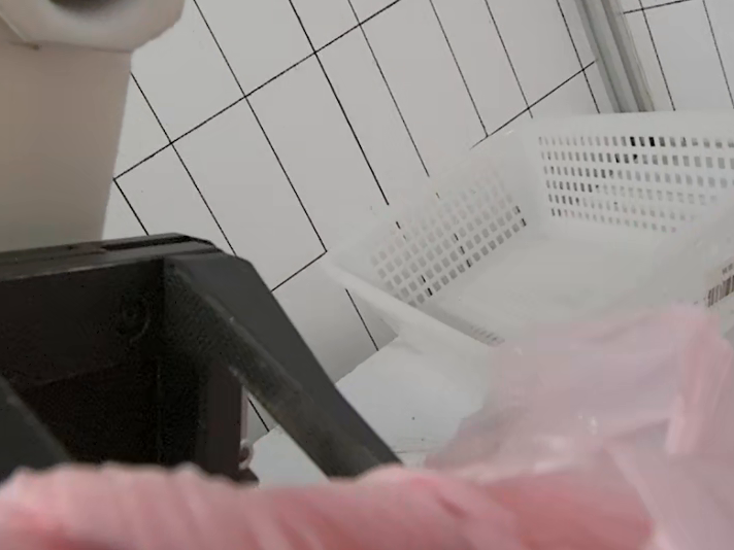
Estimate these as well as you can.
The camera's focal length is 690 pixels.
> From the camera's point of view, is point (x=167, y=443) more than 20cm away?
A: No B: Yes
A
> Depth of point (x=65, y=332) from the viewer?
A: 12.7cm B: 26.7cm C: 56.1cm D: 117.6cm
A
> Depth of point (x=179, y=348) from the viewer?
A: 14.2cm B: 26.8cm
A
